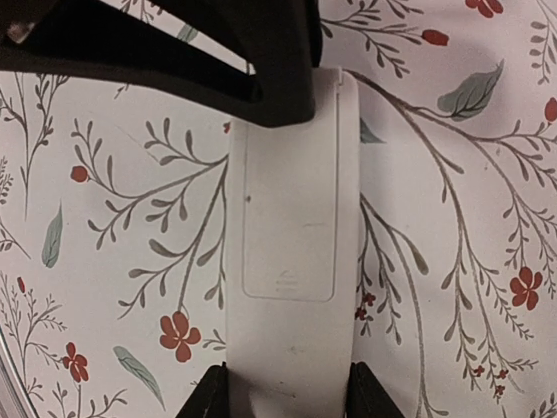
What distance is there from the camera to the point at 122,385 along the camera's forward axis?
121 millimetres

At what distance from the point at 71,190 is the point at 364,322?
0.414ft

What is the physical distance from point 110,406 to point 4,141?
0.476 feet

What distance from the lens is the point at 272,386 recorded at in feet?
0.283

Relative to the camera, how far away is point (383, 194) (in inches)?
4.02

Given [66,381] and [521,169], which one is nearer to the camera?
[521,169]

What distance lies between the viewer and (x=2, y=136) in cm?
14.2

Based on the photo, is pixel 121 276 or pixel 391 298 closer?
pixel 391 298

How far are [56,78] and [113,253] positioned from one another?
9.2 cm

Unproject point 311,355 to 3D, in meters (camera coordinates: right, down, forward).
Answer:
(0.009, 0.039, 0.085)

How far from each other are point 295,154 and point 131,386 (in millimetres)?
115

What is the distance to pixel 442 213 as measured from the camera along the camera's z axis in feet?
0.322

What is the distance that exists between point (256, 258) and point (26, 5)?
76mm

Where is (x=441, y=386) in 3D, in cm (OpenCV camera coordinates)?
(5.5, 6.0, 9.6)

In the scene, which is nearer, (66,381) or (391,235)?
(391,235)

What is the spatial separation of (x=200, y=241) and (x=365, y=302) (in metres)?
0.058

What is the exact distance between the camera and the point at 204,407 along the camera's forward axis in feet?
0.229

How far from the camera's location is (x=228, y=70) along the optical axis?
7.1 centimetres

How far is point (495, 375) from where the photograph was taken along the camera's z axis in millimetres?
92

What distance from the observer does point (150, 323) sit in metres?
0.118

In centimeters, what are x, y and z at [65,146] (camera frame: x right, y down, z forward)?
(-9.4, -2.7, 13.0)
